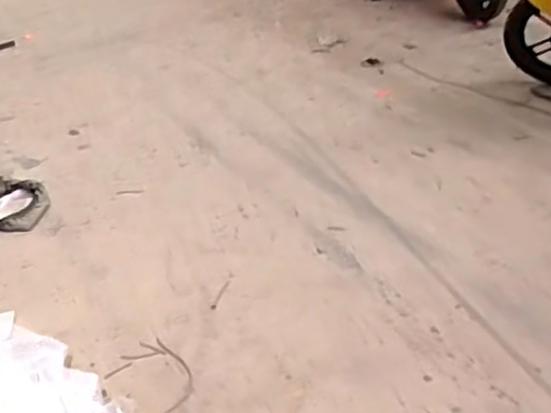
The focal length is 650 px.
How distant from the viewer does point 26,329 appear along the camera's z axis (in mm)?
1323

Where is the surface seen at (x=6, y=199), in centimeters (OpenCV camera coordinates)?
(-77.9, -1.8, 176.8)

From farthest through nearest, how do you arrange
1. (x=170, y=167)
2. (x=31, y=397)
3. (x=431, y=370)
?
(x=170, y=167) → (x=431, y=370) → (x=31, y=397)

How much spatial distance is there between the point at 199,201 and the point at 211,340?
543 mm

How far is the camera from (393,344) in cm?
128.9

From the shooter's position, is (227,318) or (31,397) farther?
(227,318)

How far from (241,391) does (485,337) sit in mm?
476

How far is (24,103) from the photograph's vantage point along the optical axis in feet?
8.039

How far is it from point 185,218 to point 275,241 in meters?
0.252

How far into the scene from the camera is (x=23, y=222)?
5.537 ft

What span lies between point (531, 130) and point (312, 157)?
673 mm

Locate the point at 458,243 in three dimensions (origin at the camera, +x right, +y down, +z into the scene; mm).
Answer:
(408, 87, 1602)

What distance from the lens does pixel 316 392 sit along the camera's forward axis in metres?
1.182

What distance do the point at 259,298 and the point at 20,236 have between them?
2.298 ft

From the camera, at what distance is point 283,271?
1489 millimetres

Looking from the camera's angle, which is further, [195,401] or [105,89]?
[105,89]

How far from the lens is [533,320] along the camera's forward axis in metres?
1.368

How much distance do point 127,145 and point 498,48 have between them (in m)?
1.570

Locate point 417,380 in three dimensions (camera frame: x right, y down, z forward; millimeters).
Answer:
(241, 309, 1213)

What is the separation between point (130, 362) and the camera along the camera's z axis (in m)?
1.248

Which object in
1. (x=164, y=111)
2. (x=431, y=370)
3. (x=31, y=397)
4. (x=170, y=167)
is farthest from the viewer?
(x=164, y=111)

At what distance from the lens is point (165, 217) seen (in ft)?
5.523
